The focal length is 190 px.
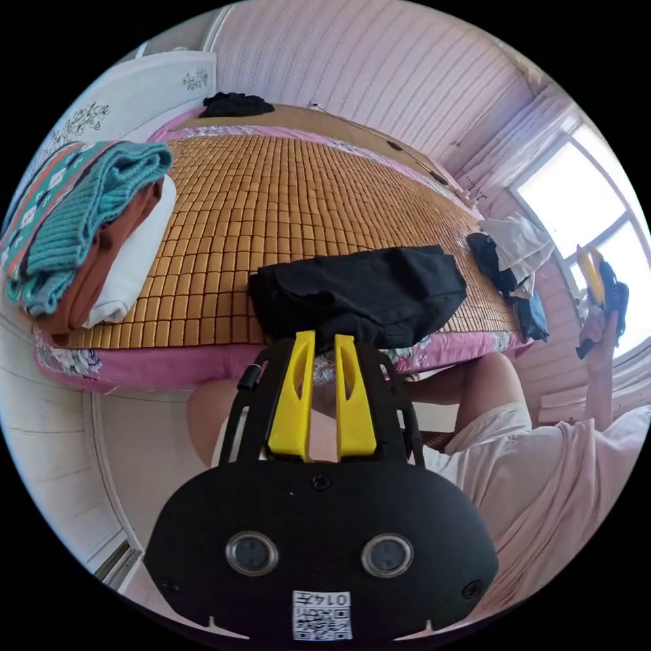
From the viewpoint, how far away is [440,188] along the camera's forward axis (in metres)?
1.098

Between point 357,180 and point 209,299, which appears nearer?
point 209,299

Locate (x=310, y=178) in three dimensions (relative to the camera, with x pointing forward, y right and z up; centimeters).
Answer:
(54.1, -6.6, 54.3)

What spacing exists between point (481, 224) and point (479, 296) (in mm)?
467

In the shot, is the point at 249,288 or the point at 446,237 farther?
the point at 446,237

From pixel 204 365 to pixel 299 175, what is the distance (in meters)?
0.667

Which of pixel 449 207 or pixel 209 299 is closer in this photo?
pixel 209 299

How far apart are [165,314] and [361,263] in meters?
0.427

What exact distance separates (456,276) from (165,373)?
0.881 m

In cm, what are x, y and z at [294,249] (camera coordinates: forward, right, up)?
(41.0, -7.9, 19.0)

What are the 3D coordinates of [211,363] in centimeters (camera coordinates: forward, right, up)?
(29.5, -20.6, -5.4)

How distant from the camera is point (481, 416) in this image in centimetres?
41.1

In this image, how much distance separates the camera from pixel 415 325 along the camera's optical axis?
0.413 metres

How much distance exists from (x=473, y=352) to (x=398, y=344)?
0.444 metres

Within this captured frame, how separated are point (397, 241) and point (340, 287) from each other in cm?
36.3

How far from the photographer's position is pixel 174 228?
1.064ft

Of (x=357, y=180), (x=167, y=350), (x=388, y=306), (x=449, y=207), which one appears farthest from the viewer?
(x=449, y=207)

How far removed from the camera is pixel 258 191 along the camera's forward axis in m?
0.447

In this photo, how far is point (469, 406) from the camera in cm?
50.2

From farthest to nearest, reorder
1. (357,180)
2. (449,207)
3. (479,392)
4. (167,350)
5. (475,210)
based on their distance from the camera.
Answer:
(475,210), (449,207), (357,180), (479,392), (167,350)

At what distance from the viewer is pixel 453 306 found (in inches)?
19.14

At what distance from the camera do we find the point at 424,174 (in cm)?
110.1

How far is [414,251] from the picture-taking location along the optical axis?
0.526 meters
